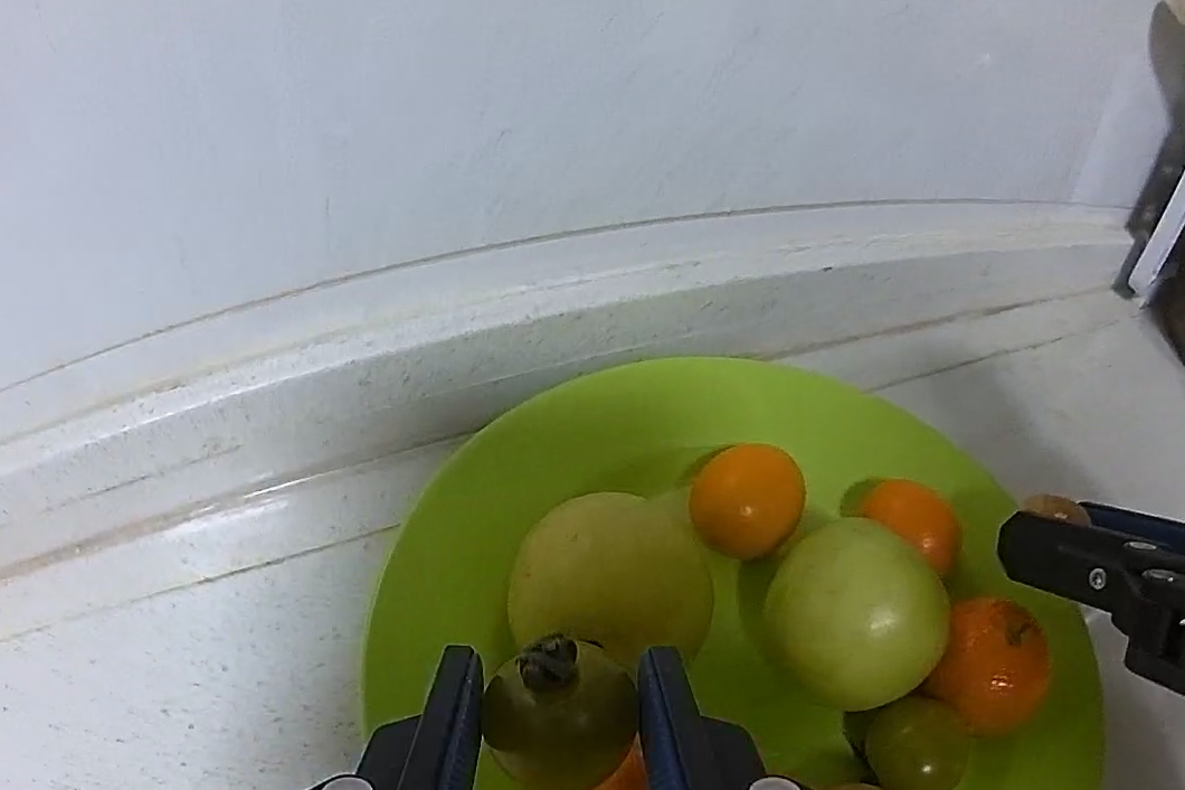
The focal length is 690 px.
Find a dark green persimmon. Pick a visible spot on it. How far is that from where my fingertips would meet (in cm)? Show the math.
Where the fingertips would meet: at (557, 671), depth ≈ 13.1 cm
Dark green persimmon: at (562, 717), depth ≈ 10.9 cm
Ahead = object depth - fingertip depth = 10.9 - 13.1 = -2.2 cm
Right of the fingertips ≈ 0.1 cm
Down from the fingertips ≈ 0.2 cm
Distance = √(ahead² + right² + down²) = √((-2.2)² + 0.1² + 0.2²) = 2.2 cm
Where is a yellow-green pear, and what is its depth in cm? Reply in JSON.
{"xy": [607, 577], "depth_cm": 15.0}
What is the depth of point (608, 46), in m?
0.164
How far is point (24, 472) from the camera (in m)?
0.170
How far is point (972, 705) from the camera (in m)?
0.152
